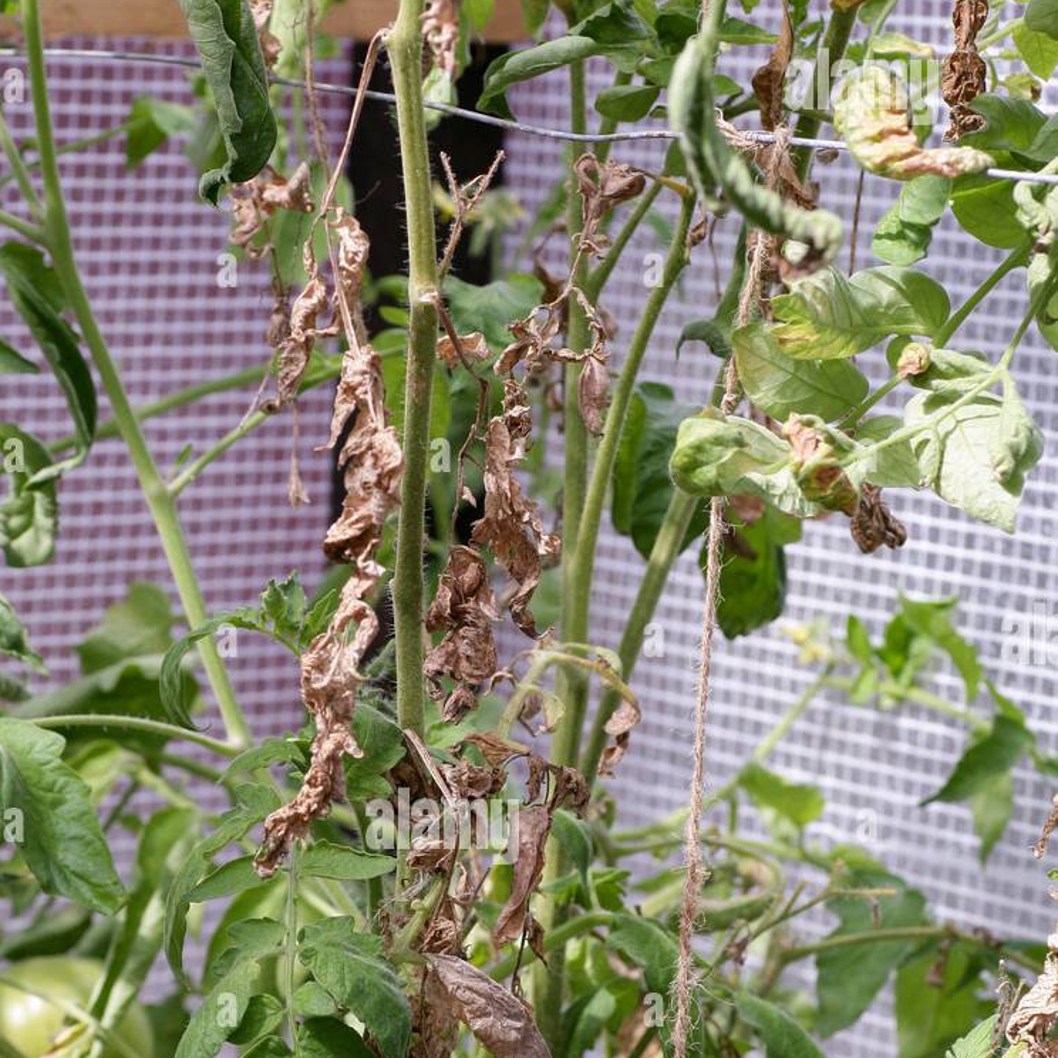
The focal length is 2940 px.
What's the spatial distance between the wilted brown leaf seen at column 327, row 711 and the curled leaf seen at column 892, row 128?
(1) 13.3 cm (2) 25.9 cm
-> (2)
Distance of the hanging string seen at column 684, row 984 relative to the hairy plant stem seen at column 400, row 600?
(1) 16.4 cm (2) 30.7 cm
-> (1)
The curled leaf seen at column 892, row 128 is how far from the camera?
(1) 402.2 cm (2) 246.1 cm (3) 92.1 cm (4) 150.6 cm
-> (3)
